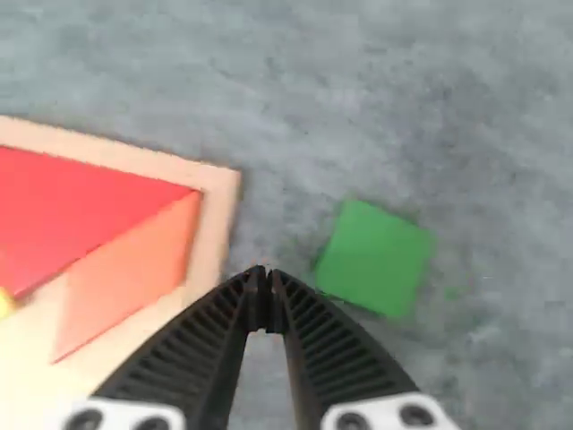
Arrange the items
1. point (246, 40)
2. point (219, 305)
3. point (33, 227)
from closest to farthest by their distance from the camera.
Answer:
point (219, 305) → point (33, 227) → point (246, 40)

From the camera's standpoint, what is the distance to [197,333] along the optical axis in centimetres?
9.7

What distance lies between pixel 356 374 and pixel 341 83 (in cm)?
11.9

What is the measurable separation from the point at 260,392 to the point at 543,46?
0.190 metres

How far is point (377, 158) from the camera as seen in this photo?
0.164 metres

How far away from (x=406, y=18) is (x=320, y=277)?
0.116 metres

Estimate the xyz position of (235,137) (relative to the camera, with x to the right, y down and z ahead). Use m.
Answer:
(-0.023, -0.031, 0.158)

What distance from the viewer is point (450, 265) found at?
0.535ft

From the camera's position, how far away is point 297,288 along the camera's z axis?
12.0cm

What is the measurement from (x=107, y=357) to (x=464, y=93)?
17.4 cm

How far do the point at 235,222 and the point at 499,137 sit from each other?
11.6 cm

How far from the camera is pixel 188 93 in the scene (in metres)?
0.158

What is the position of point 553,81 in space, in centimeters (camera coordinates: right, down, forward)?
(11.4, -5.9, 17.9)

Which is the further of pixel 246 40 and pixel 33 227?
pixel 246 40

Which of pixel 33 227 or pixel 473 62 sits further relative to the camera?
pixel 473 62

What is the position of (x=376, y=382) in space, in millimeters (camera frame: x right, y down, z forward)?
(17, 34, 83)

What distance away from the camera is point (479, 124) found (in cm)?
17.2

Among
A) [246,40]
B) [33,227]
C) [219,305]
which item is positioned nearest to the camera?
[219,305]

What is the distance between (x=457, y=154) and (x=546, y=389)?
101 millimetres

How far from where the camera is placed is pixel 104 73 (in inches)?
6.08

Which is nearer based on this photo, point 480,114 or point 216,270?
point 216,270

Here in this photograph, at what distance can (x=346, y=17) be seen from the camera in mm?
170

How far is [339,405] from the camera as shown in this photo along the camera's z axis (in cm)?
7.7
